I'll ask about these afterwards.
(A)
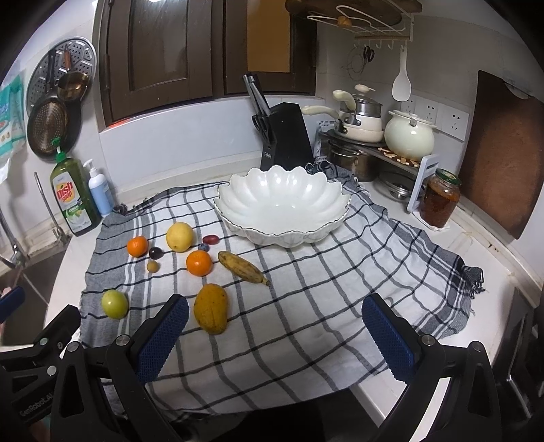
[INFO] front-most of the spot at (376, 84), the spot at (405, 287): the spot at (405, 287)
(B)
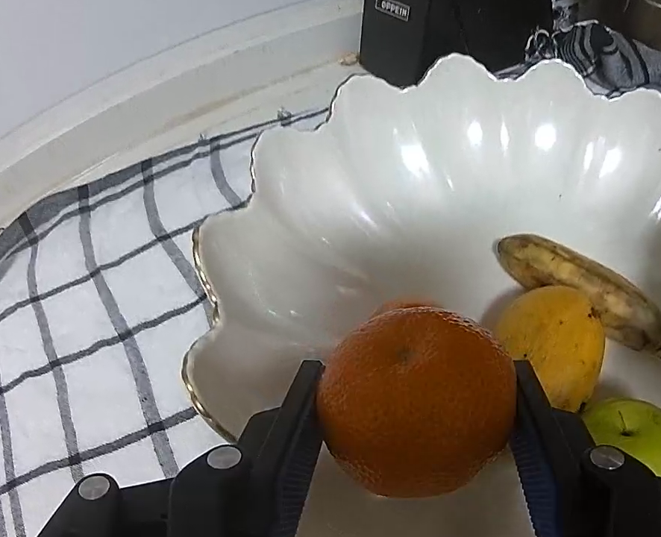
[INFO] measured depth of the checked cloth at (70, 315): 0.258 meters
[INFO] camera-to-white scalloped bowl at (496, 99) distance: 0.242 meters
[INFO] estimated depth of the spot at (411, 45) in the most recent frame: 0.309 meters
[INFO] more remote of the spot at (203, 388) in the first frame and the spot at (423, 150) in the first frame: the spot at (423, 150) in the first frame
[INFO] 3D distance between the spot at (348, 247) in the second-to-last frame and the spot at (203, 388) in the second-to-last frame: 0.352 meters
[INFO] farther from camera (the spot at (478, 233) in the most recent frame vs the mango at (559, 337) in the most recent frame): the spot at (478, 233) in the most recent frame
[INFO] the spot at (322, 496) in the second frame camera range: 0.137 meters
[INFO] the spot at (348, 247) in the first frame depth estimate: 0.401 meters
